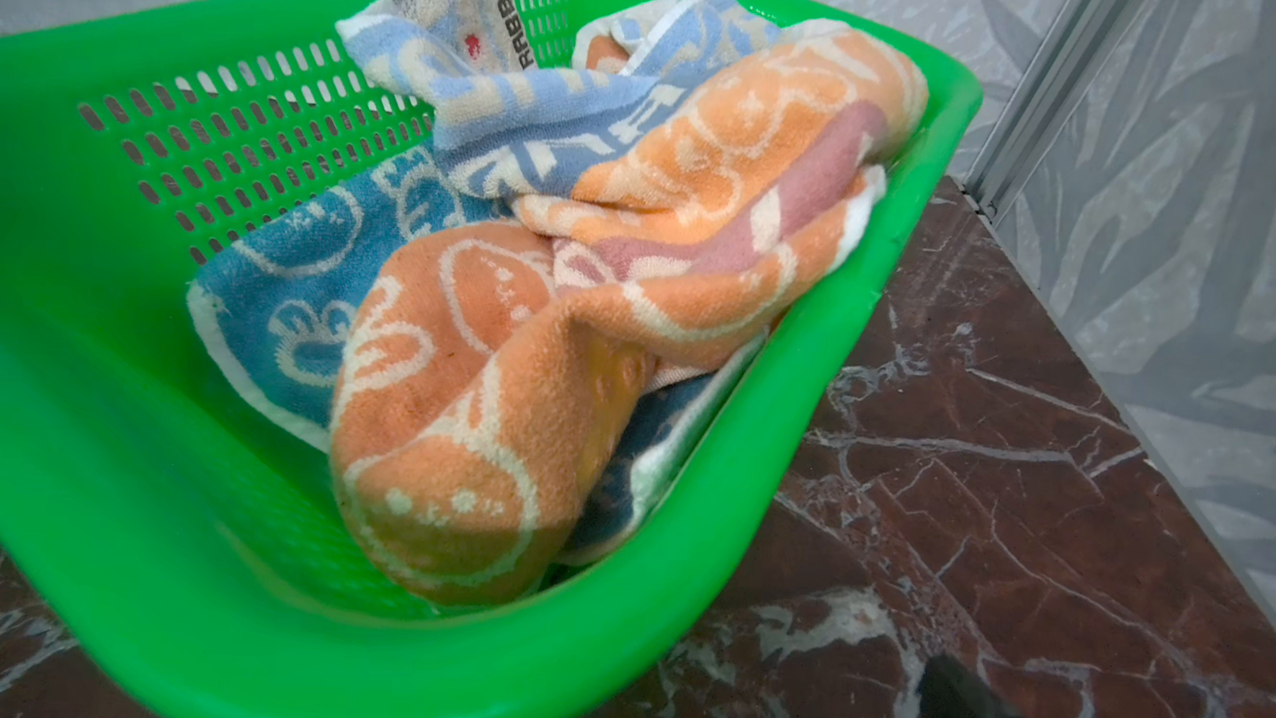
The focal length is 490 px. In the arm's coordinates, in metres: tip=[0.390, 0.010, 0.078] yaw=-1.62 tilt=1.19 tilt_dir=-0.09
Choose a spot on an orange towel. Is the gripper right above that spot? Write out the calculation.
Orange towel: at (524, 382)
Spot straight below the gripper: (668, 677)
Gap right in the picture ≈ -0.037 m
Gap up in the picture ≈ 0.060 m
Picture right, in the arm's axes = (cos(yaw), sin(yaw)) = (cos(-1.62), sin(-1.62)) = (-0.049, -0.999)
Picture up, in the arm's axes = (-sin(yaw), cos(yaw)) = (0.999, -0.049)
Move = gap right × picture right + gap up × picture up = -0.037 × (-0.049, -0.999) + 0.060 × (0.999, -0.049) = (0.062, 0.034) m
Goal = tip + move = (0.390, 0.010) + (0.062, 0.034) = (0.452, 0.044) m
Length of the move = √(0.062² + 0.034²) = 0.071 m
Lined up (within 0.02 m)? 0.071 ≥ 0.02, so no
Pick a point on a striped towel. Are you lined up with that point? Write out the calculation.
Striped towel: at (524, 113)
Spot straight below the gripper: (668, 677)
Gap right in the picture ≈ -0.066 m
Gap up in the picture ≈ 0.218 m
Picture right, in the arm's axes = (cos(yaw), sin(yaw)) = (cos(-1.62), sin(-1.62)) = (-0.049, -0.999)
Picture up, in the arm's axes = (-sin(yaw), cos(yaw)) = (0.999, -0.049)
Move = gap right × picture right + gap up × picture up = -0.066 × (-0.049, -0.999) + 0.218 × (0.999, -0.049) = (0.221, 0.055) m
Goal = tip + move = (0.390, 0.010) + (0.221, 0.055) = (0.611, 0.065) m
Length of the move = √(0.221² + 0.055²) = 0.228 m
Lined up (within 0.02 m)? 0.228 ≥ 0.02, so no
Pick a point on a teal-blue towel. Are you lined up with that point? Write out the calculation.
Teal-blue towel: at (292, 300)
Spot straight below the gripper: (668, 677)
Gap right in the picture ≈ -0.158 m
Gap up in the picture ≈ 0.146 m
Picture right, in the arm's axes = (cos(yaw), sin(yaw)) = (cos(-1.62), sin(-1.62)) = (-0.049, -0.999)
Picture up, in the arm's axes = (-sin(yaw), cos(yaw)) = (0.999, -0.049)
Move = gap right × picture right + gap up × picture up = -0.158 × (-0.049, -0.999) + 0.146 × (0.999, -0.049) = (0.154, 0.151) m
Goal = tip + move = (0.390, 0.010) + (0.154, 0.151) = (0.544, 0.161) m
Length of the move = √(0.154² + 0.151²) = 0.216 m
Lined up (within 0.02 m)? 0.216 ≥ 0.02, so no
